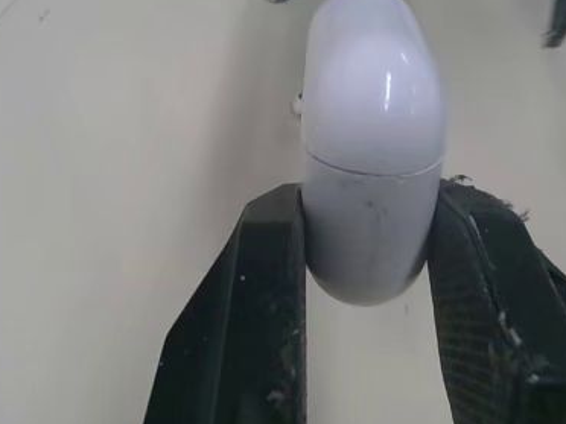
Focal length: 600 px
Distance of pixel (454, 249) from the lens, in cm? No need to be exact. 8cm
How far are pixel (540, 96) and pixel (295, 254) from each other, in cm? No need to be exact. 22cm
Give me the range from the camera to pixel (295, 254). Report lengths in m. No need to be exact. 0.07m
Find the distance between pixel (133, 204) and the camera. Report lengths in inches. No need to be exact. 8in
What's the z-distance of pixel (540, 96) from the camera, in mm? 251mm
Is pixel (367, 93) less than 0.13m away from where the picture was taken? yes
